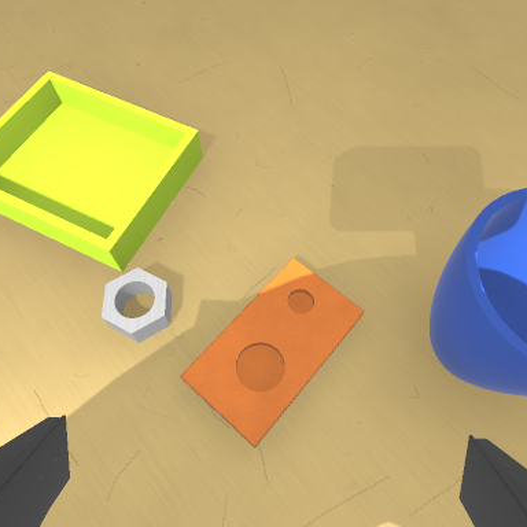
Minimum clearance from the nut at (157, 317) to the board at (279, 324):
21 millimeters
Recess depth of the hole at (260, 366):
4 millimeters
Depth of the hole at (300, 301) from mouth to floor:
3 millimeters
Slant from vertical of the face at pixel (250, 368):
90 degrees
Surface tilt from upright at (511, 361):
2 degrees
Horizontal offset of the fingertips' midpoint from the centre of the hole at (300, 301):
66 millimeters
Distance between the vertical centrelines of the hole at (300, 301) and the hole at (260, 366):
33 millimeters
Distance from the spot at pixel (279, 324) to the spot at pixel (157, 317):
51 millimeters
